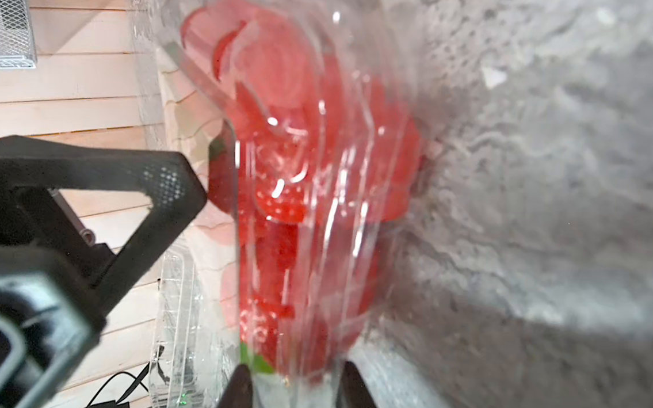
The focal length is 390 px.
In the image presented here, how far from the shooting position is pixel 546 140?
0.210 ft

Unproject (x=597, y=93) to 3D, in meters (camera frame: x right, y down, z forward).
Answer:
(0.038, -0.015, 0.057)

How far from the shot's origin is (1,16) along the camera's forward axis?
466 mm

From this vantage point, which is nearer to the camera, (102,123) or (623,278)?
(623,278)

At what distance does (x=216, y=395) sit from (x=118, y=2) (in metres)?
0.584

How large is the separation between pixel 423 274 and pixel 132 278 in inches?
3.46

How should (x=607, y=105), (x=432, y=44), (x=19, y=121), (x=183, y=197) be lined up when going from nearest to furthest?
(x=607, y=105), (x=432, y=44), (x=183, y=197), (x=19, y=121)

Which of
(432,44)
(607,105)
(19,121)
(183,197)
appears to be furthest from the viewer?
(19,121)

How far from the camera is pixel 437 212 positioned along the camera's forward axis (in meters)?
0.087

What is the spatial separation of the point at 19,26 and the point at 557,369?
0.660 metres

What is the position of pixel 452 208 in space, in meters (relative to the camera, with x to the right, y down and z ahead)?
(0.026, 0.001, 0.083)

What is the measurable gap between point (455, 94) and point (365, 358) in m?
0.081

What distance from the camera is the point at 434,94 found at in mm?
81

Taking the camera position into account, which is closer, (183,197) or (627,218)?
(627,218)

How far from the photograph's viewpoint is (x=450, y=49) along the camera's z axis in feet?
0.248

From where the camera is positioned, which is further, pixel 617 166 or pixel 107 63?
pixel 107 63

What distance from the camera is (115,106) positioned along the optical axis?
631mm

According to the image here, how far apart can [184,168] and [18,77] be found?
0.658 m

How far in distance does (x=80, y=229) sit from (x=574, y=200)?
138mm

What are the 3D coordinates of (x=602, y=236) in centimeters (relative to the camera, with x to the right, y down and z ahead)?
(4.0, 0.4, 6.1)

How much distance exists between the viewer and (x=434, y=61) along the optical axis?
0.260 ft

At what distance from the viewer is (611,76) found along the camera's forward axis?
0.055 metres

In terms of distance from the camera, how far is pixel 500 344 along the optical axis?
0.263 ft
